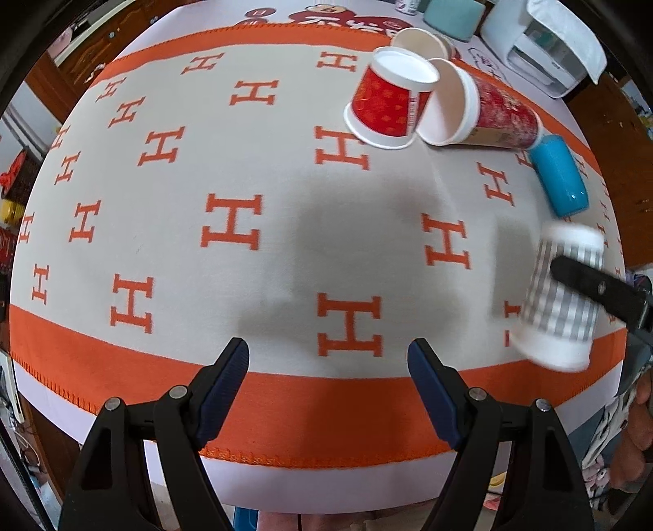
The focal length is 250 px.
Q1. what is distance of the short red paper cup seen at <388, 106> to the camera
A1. 155 millimetres

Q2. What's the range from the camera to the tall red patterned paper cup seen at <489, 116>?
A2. 148 millimetres

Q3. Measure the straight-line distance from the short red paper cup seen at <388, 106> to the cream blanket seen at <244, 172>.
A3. 124 millimetres

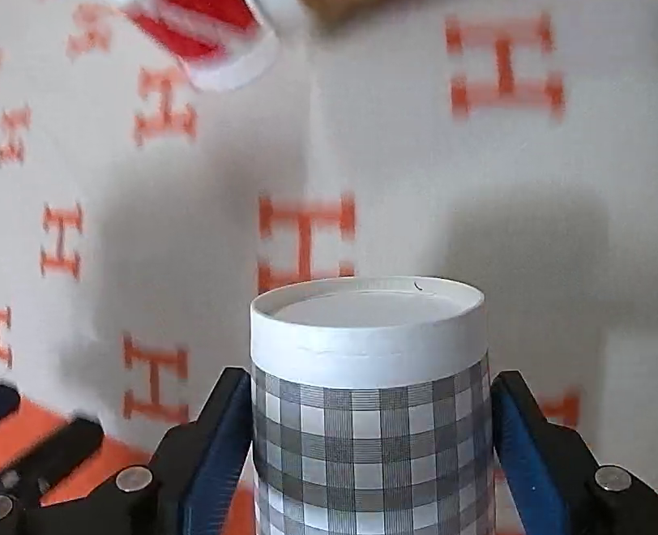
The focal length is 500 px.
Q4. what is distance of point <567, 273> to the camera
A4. 160 millimetres

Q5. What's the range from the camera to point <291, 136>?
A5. 209 millimetres

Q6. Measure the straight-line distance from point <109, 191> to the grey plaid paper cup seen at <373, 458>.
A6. 223 millimetres

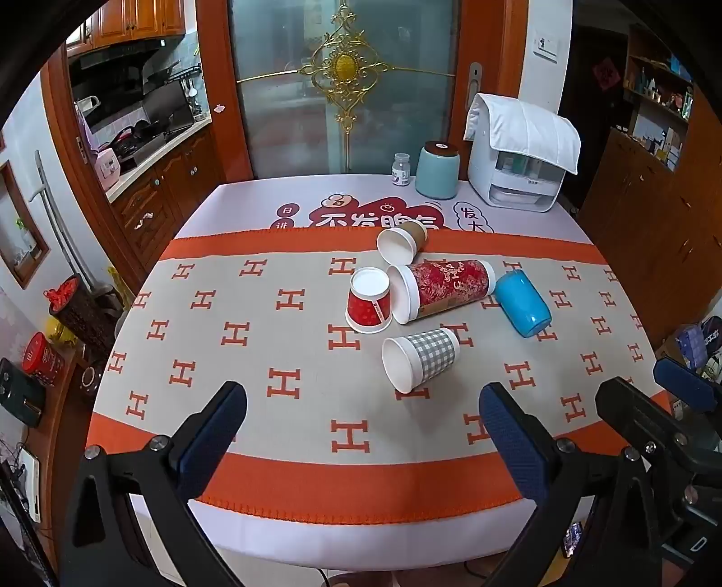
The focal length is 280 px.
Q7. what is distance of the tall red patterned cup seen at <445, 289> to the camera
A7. 378 millimetres

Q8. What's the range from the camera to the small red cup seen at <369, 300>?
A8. 362 millimetres

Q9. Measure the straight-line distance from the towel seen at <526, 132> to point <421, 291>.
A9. 497 millimetres

